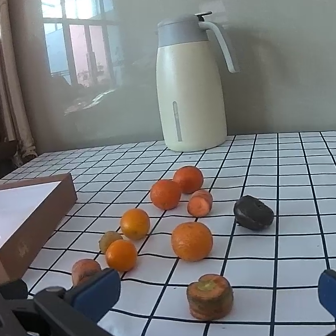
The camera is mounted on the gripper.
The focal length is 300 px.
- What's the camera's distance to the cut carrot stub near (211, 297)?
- Approx. 20.3 cm
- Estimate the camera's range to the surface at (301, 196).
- Approx. 36.1 cm
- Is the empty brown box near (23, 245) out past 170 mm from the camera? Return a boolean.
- True
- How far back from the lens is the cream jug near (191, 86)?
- Approx. 57.3 cm
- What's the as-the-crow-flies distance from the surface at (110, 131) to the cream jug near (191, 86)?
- Approx. 32.4 cm
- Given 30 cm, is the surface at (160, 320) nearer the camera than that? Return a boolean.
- True
